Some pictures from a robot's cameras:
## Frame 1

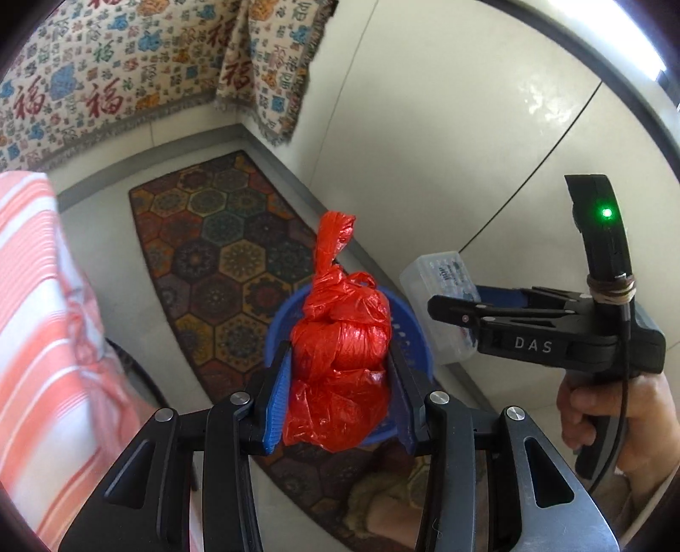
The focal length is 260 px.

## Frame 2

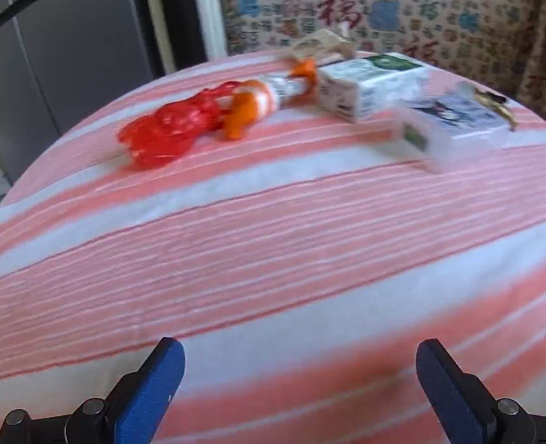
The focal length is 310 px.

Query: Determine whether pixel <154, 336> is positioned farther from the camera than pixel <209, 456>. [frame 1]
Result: yep
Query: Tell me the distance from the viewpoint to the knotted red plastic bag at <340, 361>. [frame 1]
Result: around 100 mm
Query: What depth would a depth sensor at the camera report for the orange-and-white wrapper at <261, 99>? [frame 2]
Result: around 223 mm
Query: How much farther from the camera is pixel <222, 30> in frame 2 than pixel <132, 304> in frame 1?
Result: 211 mm
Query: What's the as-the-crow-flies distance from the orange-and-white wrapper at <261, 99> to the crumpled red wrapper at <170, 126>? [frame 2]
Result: around 69 mm
